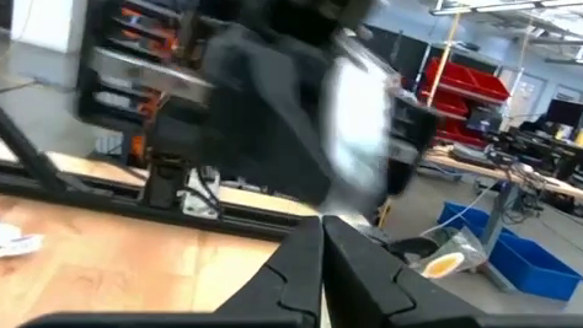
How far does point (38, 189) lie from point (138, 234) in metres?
0.147

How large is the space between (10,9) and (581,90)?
21.823 feet

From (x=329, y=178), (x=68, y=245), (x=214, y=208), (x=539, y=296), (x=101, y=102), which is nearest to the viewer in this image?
(x=329, y=178)

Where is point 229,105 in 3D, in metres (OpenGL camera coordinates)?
(-0.026, 0.025, -0.166)

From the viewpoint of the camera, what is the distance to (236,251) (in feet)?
1.768

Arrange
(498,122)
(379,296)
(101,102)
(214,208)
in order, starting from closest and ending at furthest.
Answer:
1. (379,296)
2. (101,102)
3. (214,208)
4. (498,122)

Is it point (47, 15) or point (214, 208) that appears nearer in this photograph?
point (214, 208)

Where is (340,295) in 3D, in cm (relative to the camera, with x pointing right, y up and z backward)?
(1.0, -2.8, -8.4)

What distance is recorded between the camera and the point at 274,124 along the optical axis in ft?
0.482

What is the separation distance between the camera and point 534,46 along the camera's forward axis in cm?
486.3

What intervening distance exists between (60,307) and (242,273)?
0.203 metres

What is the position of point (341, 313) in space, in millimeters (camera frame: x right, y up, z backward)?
(10, -32, -84)

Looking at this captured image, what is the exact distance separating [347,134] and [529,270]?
3.111 metres

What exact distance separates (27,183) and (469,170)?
236.6cm

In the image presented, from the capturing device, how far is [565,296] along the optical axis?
2.765 meters

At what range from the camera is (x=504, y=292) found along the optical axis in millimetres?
2660

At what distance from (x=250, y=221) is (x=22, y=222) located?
291 mm

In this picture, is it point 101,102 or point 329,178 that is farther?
point 101,102

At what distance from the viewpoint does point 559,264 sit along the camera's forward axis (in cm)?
286.1

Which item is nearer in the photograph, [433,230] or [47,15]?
[433,230]

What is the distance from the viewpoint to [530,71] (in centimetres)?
493.7

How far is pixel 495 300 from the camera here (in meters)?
2.522

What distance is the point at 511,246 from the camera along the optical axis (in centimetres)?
304.5
